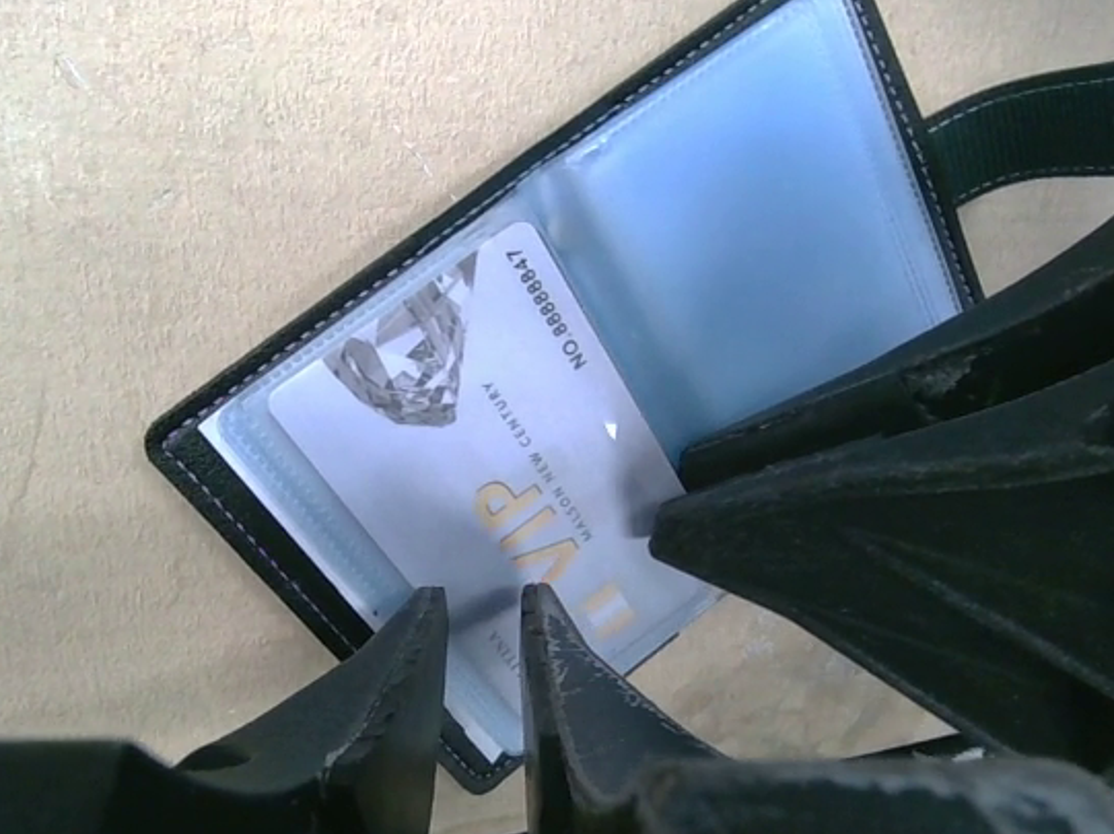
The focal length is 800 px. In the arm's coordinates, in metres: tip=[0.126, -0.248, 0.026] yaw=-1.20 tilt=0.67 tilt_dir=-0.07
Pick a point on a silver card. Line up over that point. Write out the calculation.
Silver card: pixel (456, 423)
Where the gripper would land: (473, 590)
Gap right in the image: about -0.003 m
Gap up in the image: about 0.033 m
Image right, in the arm's axes = (cos(yaw), sin(yaw)) = (cos(-1.20), sin(-1.20)) = (0.362, -0.932)
Image up, in the arm's axes = (-sin(yaw), cos(yaw)) = (0.932, 0.362)
Move = gap right * image right + gap up * image up = -0.003 * (0.362, -0.932) + 0.033 * (0.932, 0.362) = (0.030, 0.015) m
Goal = tip + move = (0.126, -0.248) + (0.030, 0.015) = (0.156, -0.233) m
Distance to move = sqrt(0.030^2 + 0.015^2) = 0.034 m
Lined up before moving (within 0.02 m)? 0.034 >= 0.02, so no
